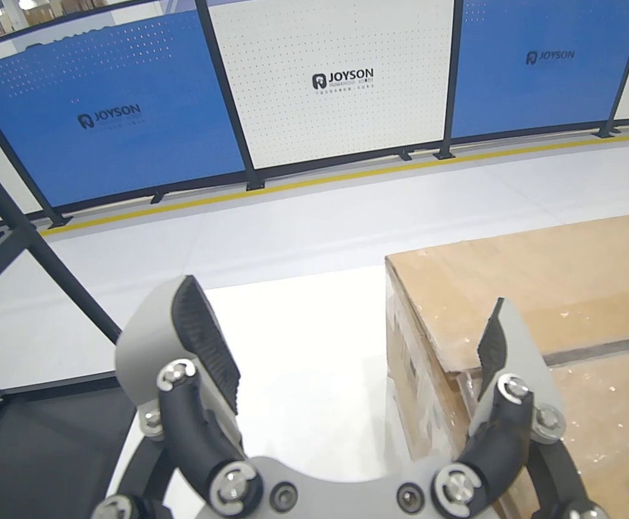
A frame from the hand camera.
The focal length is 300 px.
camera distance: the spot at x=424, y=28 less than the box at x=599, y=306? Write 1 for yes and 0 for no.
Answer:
0
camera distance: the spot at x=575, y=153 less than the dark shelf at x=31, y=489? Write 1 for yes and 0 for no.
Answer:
0
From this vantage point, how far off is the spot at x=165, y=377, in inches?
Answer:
2.8 in.
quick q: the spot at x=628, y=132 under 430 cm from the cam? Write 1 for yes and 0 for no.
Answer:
1
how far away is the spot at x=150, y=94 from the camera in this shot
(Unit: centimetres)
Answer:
Depth: 193.3 cm.
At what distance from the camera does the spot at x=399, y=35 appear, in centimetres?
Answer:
Its depth is about 189.9 cm.
